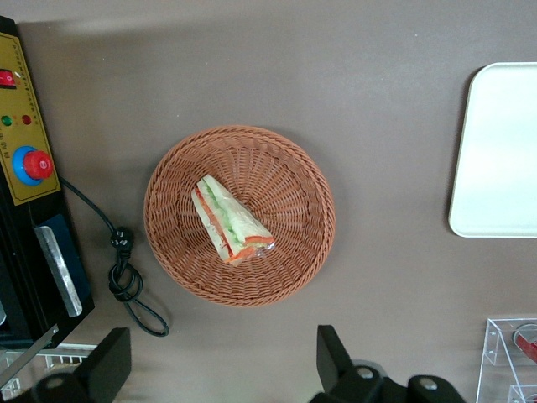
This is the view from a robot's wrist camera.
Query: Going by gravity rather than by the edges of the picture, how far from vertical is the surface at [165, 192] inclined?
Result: around 30°
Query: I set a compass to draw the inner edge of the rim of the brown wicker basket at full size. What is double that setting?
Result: around 27cm
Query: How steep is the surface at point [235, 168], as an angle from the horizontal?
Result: around 5°
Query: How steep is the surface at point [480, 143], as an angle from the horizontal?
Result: around 0°
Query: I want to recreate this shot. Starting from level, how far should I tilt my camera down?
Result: around 74°
